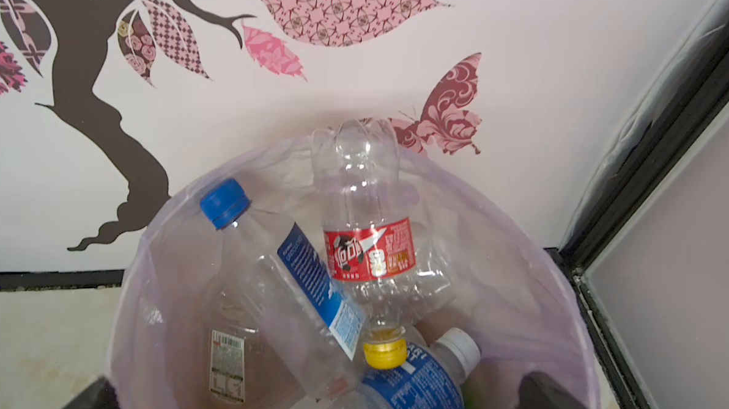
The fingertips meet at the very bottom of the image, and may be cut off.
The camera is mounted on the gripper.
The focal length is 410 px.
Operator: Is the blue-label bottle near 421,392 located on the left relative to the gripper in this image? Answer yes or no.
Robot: No
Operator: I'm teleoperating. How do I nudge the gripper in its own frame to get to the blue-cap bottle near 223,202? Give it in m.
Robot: The fingertips will meet the blue-cap bottle near 223,202 after a gripper-frame move of 0.068m to the left, 0.060m down and 0.182m forward.
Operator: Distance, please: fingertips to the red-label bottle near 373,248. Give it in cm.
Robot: Distance is 17.5cm.
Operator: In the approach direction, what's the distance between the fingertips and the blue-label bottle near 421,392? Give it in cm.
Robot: 12.2cm or so.
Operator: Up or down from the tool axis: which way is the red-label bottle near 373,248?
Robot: In the gripper's frame, pointing straight at the red-label bottle near 373,248 requires the gripper to move down.
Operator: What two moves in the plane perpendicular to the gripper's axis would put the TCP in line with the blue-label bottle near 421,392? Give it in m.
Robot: It's 0.067m to the right and 0.162m down in the gripper's frame.
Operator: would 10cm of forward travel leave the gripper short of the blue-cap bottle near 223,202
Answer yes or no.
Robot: Yes
